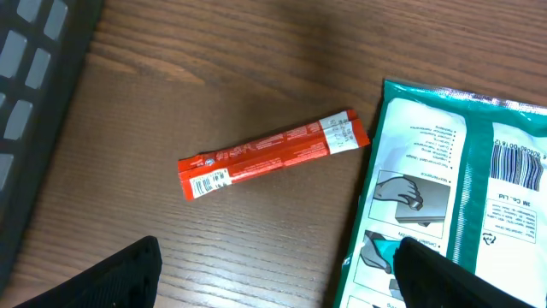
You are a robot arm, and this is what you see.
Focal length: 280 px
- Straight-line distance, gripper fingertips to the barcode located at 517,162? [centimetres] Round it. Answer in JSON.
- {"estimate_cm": 21}
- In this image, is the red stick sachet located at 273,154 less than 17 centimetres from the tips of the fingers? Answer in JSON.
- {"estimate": true}
